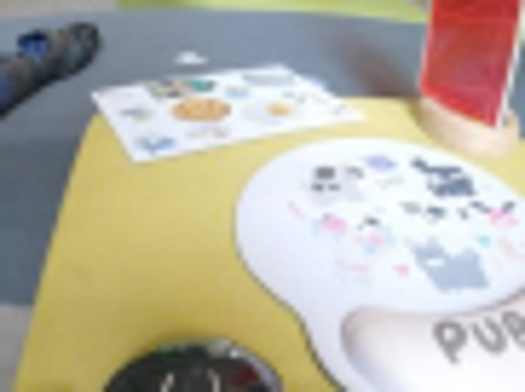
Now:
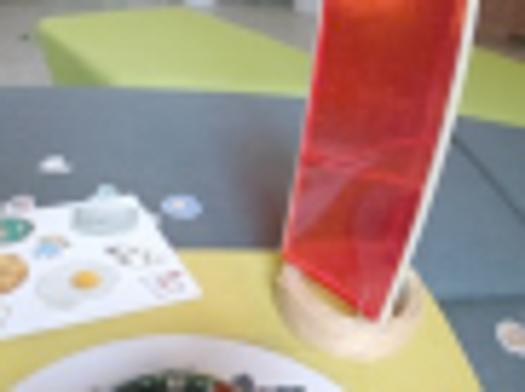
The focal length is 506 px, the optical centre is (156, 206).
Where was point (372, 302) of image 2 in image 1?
[491, 111]
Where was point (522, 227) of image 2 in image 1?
out of view
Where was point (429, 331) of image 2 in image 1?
[524, 148]
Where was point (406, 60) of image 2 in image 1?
out of view
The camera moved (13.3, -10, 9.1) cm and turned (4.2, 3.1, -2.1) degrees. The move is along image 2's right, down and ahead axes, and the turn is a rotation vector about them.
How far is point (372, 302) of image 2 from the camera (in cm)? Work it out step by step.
Match in image 1: (491, 111)
Lens distortion: too large to triangulate
Depth ≈ 27.5 cm
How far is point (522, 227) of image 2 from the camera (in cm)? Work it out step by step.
Match in image 1: out of view, so can't triangulate
Depth ≈ 50.3 cm
